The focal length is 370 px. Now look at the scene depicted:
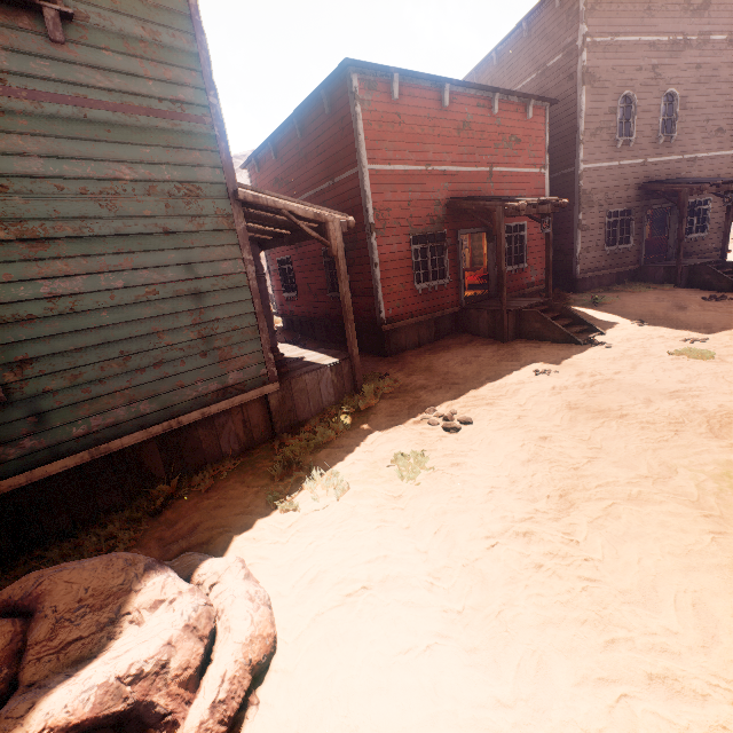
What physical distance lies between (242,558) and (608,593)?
130 inches

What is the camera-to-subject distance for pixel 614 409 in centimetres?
579

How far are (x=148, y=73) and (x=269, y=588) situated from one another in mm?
6248

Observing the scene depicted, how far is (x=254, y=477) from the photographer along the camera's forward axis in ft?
18.0

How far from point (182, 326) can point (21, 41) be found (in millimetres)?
3347

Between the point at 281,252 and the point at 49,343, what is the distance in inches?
436

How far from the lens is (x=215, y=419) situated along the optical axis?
19.4 ft

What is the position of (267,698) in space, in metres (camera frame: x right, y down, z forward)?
(-0.71, 2.37, 2.62)

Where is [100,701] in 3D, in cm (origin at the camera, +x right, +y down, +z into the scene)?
(-151, 190, 208)

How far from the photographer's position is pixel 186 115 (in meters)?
5.01

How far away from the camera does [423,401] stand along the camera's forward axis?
23.5ft

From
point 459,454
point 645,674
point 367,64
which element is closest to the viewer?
point 645,674

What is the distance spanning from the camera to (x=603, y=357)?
8078 millimetres

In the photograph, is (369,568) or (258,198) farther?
(258,198)

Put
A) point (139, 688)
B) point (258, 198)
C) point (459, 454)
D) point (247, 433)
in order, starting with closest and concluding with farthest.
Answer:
point (139, 688)
point (459, 454)
point (258, 198)
point (247, 433)

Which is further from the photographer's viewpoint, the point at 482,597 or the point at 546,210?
the point at 546,210

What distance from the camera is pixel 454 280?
37.5 feet

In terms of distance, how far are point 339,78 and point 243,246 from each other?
605cm

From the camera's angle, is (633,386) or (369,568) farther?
(633,386)

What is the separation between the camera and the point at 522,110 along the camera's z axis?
39.2 feet

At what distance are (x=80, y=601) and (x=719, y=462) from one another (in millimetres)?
6388

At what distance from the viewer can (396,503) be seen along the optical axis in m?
4.48

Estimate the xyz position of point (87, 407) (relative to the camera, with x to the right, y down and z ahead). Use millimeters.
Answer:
(-3522, 514, 4629)
